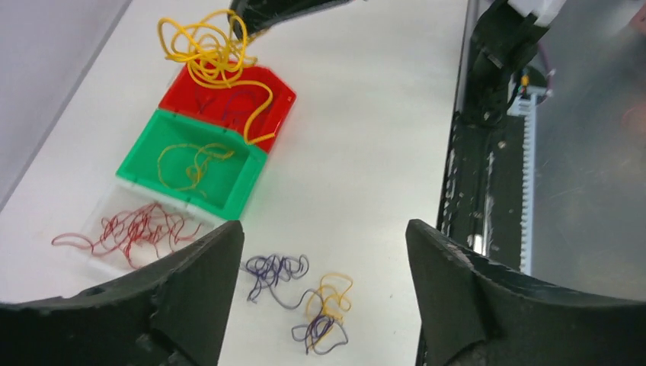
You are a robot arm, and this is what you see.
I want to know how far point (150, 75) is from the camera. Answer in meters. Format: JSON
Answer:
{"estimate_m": 0.634}
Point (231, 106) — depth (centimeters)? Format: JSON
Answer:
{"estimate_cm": 58.9}
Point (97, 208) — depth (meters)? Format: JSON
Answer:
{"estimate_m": 0.455}
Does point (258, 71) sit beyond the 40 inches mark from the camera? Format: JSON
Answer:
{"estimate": false}
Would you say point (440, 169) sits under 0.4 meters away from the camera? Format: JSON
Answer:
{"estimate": false}
